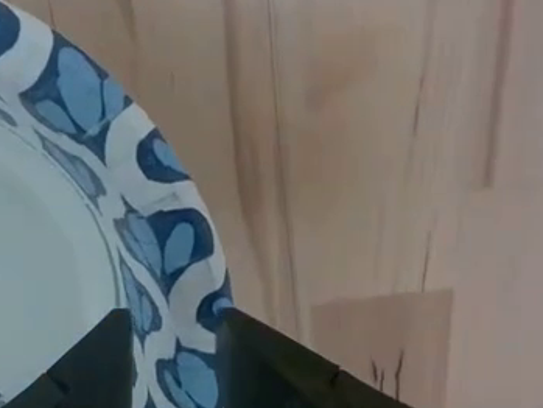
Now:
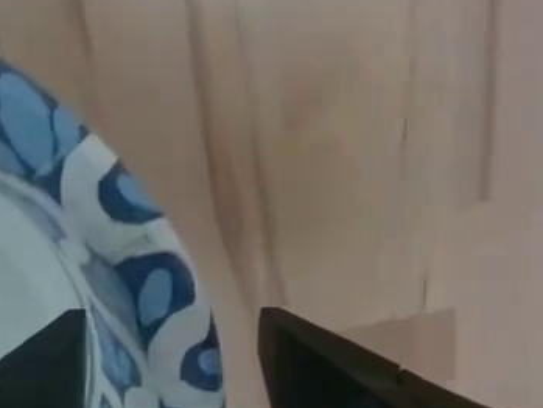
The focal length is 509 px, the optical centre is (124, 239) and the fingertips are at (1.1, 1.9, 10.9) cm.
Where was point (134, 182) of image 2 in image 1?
[167, 147]
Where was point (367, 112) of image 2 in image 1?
[383, 96]
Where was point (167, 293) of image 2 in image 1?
[190, 245]
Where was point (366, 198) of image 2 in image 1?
[376, 176]
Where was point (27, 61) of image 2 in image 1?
[79, 39]
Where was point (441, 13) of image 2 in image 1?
[457, 7]
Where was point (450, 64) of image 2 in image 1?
[463, 56]
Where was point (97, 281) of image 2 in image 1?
[128, 233]
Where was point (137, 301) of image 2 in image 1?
[163, 250]
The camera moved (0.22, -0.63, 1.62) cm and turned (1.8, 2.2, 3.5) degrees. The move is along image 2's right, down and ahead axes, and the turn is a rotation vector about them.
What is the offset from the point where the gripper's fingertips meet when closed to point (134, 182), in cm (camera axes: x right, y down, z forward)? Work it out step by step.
Match in image 1: (167, 147)
Lens distortion: small
With the camera's turn undone = (167, 147) rotated by (-1.8, -2.2, -3.5) degrees = (142, 162)
Disparity in y = 162 - 182 = -20 px
Pixels from centre = 162 - 239 = -77 px
Depth = (focal length × move down - pixels from centre × move ahead) / disparity = (509 × (-0.63) - (-77) × 1.62) / (-20) = (-320.67 - (-124.74)) / (-20) = -195.93 / (-20) = 9.8 cm
Right of the camera = (x - centre x) × depth / focal length = (134 - 124) × 9.8 / 509 = 0.2 cm
Down from the camera = (y - centre y) × depth / focal length = (182 - 239) × 9.8 / 509 = -1.1 cm
Offset = (right, down, depth) - fingertips = (0.2, -1.1, 9.8) - (1.1, 1.9, 10.9) = (-0.9, -3.0, -1.1) cm
Between the fingers? no
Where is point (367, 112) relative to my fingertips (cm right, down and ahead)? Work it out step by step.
Match in image 1: (383, 96)
Lens distortion: small
With the camera's turn undone = (383, 96) rotated by (-1.8, -2.2, -3.5) degrees = (348, 101)
Disparity in x = 348 - 367 = -19 px
Pixels from centre = 348 - 124 = 224 px
Depth = (focal length × move right - pixels from centre × move ahead) / disparity = (509 × 0.22 - 224 × 1.62) / (-19) = (111.98 - 362.88) / (-19) = -250.9 / (-19) = 13.2 cm
Right of the camera = (x - centre x) × depth / focal length = (367 - 124) × 13.2 / 509 = 6.3 cm
Down from the camera = (y - centre y) × depth / focal length = (112 - 239) × 13.2 / 509 = -3.3 cm
Offset = (right, down, depth) - fingertips = (6.3, -3.3, 13.2) - (1.1, 1.9, 10.9) = (5.2, -5.2, 2.3) cm
Between the fingers? no
